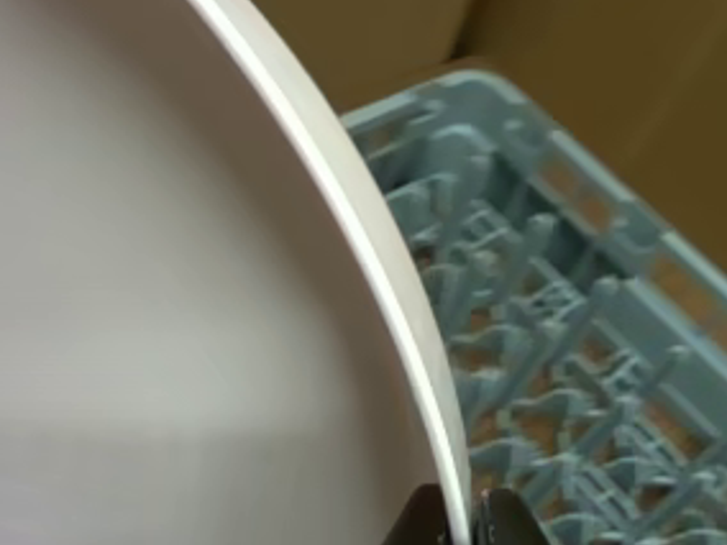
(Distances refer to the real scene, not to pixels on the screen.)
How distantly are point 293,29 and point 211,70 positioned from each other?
48.5cm

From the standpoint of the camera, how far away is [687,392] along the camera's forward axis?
48.2 centimetres

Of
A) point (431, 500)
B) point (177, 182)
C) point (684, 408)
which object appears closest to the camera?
point (431, 500)

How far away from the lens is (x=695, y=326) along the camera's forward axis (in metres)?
0.47

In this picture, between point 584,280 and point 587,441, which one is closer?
point 587,441

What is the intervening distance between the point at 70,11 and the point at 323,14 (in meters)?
0.49

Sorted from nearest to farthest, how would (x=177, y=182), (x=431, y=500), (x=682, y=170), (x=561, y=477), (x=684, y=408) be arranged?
(x=431, y=500), (x=177, y=182), (x=561, y=477), (x=684, y=408), (x=682, y=170)

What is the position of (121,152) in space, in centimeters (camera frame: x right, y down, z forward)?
(-3.1, -1.6, 11.1)

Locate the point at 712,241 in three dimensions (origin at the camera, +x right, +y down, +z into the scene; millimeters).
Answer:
(259, -22, 588)

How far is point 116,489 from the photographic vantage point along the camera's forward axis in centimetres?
13.2

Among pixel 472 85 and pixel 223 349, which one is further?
pixel 472 85

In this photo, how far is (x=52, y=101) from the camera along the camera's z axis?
0.366 ft

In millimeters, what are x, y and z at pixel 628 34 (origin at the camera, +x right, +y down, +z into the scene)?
(192, -172, 575)

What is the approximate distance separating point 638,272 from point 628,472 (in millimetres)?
119

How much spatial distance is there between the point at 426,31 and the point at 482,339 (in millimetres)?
289

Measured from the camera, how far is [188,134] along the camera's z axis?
0.345 feet

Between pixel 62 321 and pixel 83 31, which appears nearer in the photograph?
pixel 83 31

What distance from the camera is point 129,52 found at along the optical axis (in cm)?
10.3

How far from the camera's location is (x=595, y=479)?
451 mm

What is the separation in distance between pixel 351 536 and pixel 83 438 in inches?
1.80

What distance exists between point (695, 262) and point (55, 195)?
0.41 meters

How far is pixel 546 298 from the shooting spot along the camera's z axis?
525 millimetres

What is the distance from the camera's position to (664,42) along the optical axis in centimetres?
55.5
